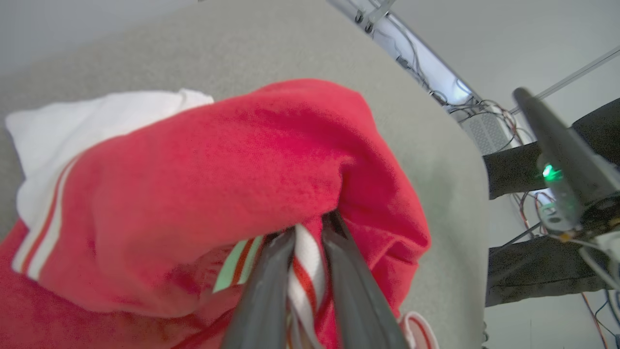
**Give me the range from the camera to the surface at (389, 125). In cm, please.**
34.7 cm.

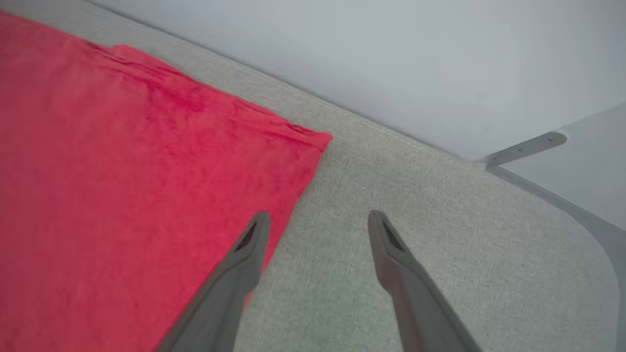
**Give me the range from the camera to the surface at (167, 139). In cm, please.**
22.7 cm.

